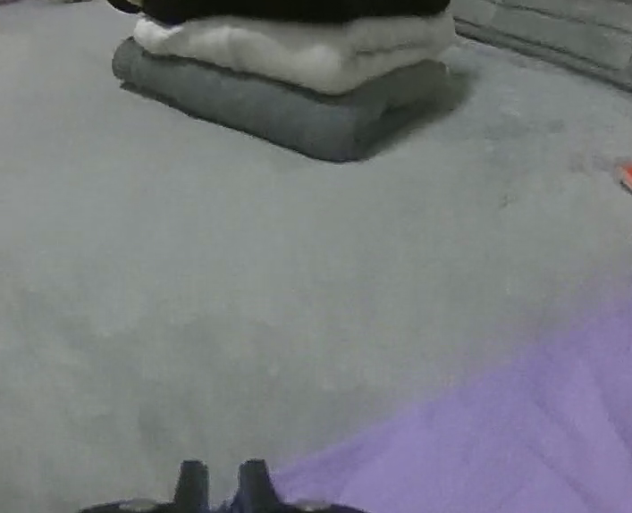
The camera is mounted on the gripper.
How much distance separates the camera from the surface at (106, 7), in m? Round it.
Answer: Maybe 0.68 m.
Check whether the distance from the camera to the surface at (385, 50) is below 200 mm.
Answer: nope
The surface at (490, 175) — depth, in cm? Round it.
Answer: Its depth is about 36 cm.
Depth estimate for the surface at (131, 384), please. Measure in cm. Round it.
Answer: Maybe 19 cm.
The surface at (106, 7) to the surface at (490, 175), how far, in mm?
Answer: Estimated: 512 mm.
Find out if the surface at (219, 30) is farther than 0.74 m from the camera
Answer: nope
